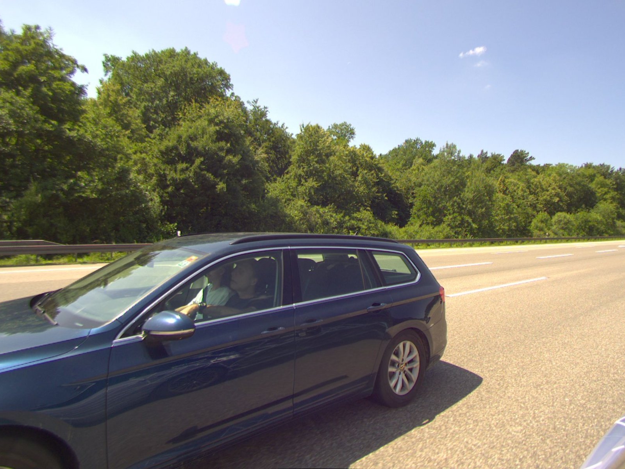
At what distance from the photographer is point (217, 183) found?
24658mm

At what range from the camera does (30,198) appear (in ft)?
61.5

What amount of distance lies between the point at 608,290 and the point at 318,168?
2794 cm

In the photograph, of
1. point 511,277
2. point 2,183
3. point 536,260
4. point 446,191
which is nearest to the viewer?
point 511,277

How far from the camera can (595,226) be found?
78.6m

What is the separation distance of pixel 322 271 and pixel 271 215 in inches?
983

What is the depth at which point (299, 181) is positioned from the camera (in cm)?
3569

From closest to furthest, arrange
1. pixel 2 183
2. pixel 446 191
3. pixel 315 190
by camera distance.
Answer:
pixel 2 183 → pixel 315 190 → pixel 446 191

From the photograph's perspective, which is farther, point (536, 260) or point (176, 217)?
point (176, 217)

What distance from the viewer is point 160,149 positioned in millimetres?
24489

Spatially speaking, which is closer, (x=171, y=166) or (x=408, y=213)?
(x=171, y=166)

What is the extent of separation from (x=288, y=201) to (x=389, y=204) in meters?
26.2

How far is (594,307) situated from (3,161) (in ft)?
85.7

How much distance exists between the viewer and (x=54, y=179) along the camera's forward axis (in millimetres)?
20130

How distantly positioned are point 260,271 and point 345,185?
35.2 meters

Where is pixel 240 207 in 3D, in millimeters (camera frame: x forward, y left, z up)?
(26864, 5016, 1809)

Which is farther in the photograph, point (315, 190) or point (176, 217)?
point (315, 190)

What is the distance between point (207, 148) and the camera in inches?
988

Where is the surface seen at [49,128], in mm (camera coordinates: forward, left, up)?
(19114, 12906, 4988)

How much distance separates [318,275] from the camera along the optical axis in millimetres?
4622

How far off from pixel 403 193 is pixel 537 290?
164 feet

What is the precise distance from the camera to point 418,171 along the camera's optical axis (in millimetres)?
61457

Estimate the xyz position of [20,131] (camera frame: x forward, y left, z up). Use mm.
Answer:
(18569, 13907, 4738)
